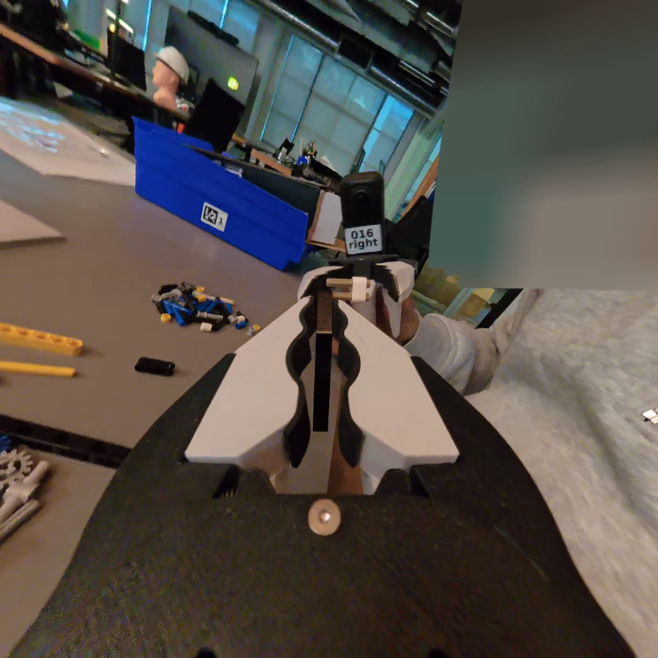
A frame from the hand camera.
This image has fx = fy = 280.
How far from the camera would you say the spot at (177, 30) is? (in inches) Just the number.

182.5

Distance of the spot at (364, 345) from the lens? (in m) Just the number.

0.100

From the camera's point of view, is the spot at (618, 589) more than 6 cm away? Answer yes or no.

Yes

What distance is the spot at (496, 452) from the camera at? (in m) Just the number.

0.065

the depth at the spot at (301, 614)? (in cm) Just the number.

4.0

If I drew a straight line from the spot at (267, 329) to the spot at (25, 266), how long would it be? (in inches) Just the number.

9.7

